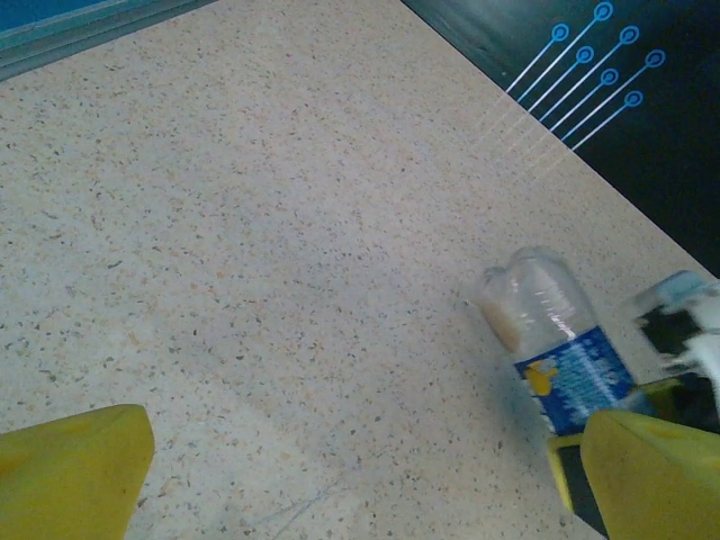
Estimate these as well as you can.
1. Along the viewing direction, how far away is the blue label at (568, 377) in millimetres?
252
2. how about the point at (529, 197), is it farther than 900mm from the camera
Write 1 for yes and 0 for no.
0
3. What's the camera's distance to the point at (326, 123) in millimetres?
371
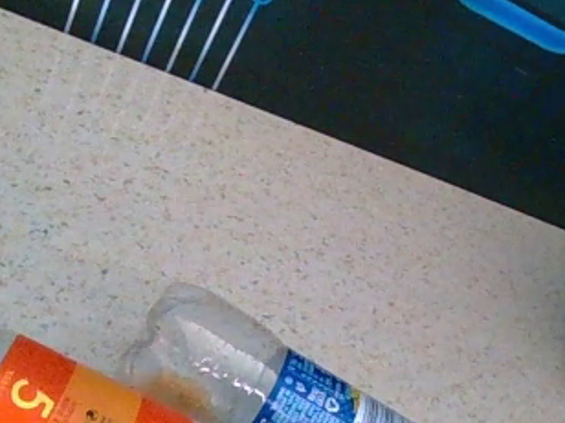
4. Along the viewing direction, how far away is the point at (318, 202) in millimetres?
517
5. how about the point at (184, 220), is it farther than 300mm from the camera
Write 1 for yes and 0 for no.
1
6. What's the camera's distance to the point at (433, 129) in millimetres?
590
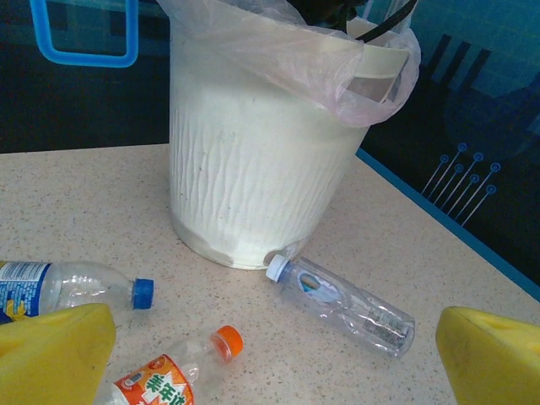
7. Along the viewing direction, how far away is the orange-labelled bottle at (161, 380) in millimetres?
254
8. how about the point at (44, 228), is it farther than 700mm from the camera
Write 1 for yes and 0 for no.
0
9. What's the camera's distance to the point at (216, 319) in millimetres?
371
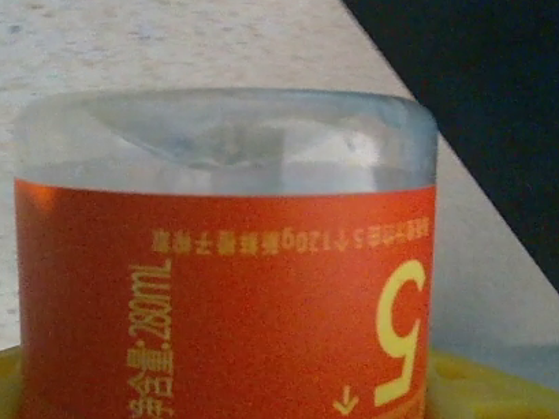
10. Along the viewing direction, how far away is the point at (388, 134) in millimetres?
63
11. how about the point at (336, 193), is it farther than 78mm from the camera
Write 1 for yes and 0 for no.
0
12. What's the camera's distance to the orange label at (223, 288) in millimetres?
56
